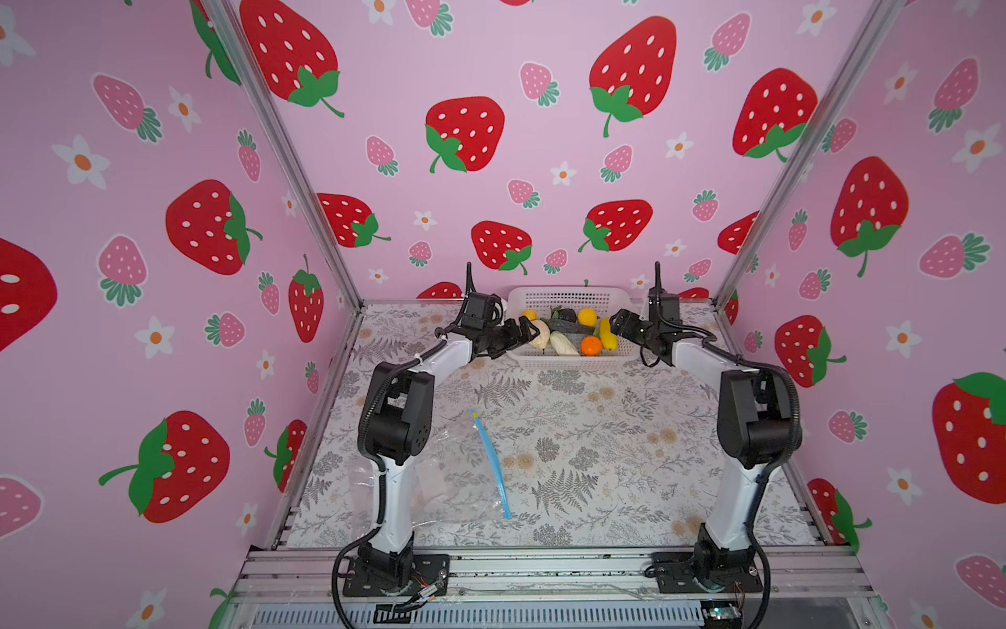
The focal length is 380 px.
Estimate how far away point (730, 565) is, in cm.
65.8
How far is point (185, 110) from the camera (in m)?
0.638
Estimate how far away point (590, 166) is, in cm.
94.9
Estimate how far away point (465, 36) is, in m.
0.753
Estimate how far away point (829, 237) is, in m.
0.832
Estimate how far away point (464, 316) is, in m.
0.825
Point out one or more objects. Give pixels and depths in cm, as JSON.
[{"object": "aluminium rail base", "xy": [274, 588], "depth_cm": 74.7}]
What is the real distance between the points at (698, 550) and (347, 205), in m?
1.115
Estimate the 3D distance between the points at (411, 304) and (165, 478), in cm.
74.0
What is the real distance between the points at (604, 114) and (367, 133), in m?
0.545
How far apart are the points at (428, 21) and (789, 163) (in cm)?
86.7
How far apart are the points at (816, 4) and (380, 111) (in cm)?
87.7
